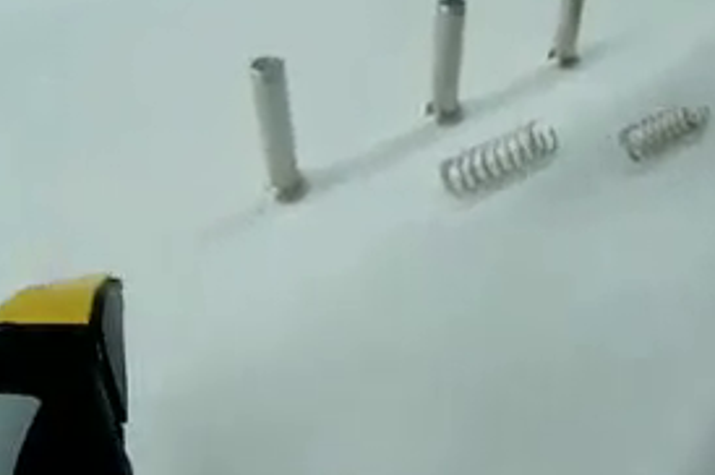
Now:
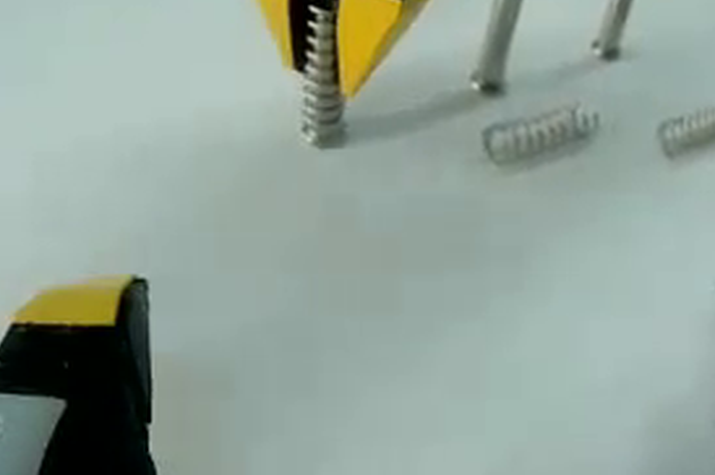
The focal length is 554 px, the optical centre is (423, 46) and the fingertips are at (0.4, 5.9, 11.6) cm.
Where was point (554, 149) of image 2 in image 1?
[513, 173]
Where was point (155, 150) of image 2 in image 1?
[132, 221]
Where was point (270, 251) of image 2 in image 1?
[247, 311]
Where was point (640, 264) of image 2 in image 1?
[613, 280]
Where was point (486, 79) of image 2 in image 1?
[441, 109]
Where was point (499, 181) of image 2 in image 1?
[460, 212]
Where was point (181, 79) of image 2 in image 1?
[150, 146]
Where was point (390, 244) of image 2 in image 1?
[359, 291]
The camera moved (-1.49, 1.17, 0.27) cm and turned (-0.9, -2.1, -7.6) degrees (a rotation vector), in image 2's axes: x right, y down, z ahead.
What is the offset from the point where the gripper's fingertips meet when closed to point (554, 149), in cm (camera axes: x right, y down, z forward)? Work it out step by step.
Match in image 1: (513, 173)
Lens distortion: too large to triangulate
Estimated depth ≈ 22.4 cm
Right of the camera ≈ 5.5 cm
Down from the camera ≈ 4.3 cm
From the fingertips = (right, down, depth) - fingertips = (5.5, 4.3, 22.4) - (0.4, 5.9, 11.6) = (5.1, -1.6, 10.8) cm
Between the fingers? no
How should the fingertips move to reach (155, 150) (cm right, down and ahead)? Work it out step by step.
Match in image 1: (132, 221)
Lens distortion: too large to triangulate
Estimated depth ≈ 18.9 cm
Right of the camera ≈ -10.1 cm
Down from the camera ≈ 3.9 cm
From the fingertips = (right, down, depth) - fingertips = (-10.1, 3.9, 18.9) - (0.4, 5.9, 11.6) = (-10.5, -2.0, 7.3) cm
Between the fingers? no
